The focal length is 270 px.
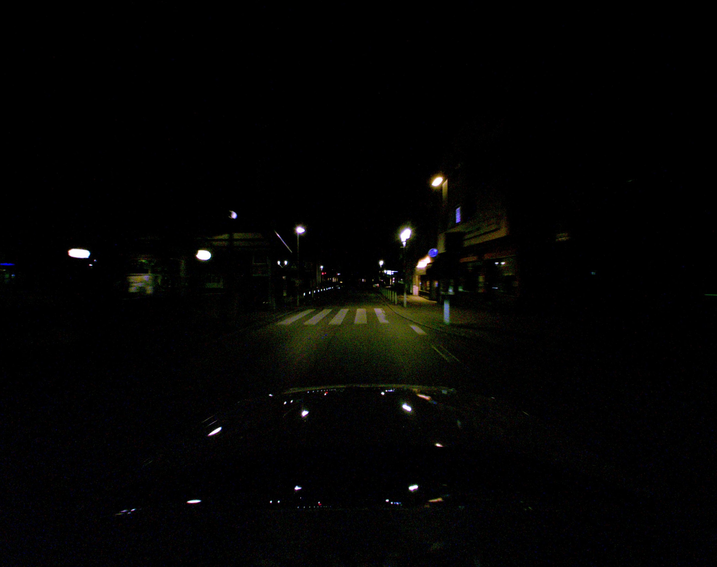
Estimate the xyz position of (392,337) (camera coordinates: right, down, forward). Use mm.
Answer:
(833, 1542, 7585)

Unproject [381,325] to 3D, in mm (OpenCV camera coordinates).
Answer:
(656, 1539, 9581)

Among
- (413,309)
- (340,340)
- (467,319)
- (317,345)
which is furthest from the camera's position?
(413,309)

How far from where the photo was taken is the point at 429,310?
1407 cm

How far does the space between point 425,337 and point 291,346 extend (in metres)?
3.57

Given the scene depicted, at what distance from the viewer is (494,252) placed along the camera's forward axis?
1343cm

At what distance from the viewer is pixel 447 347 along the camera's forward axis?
620 centimetres

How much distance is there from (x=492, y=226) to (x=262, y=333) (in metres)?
9.92

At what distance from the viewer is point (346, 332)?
8425mm

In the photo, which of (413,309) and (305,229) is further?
(305,229)

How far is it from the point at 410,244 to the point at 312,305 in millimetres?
22142

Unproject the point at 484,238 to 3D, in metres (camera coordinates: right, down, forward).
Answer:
(5.54, -1.96, 12.25)

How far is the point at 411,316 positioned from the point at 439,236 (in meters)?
8.63

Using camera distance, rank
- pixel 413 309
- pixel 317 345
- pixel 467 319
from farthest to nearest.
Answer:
pixel 413 309, pixel 467 319, pixel 317 345

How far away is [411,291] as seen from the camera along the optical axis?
1389 inches

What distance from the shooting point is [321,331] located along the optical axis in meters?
8.63

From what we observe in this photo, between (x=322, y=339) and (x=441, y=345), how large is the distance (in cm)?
318

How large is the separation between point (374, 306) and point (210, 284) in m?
41.4

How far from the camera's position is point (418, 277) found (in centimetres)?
2865

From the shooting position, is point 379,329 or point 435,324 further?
point 435,324

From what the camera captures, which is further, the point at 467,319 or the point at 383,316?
the point at 383,316

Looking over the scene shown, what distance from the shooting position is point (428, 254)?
22646 mm

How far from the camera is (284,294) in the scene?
19271 millimetres
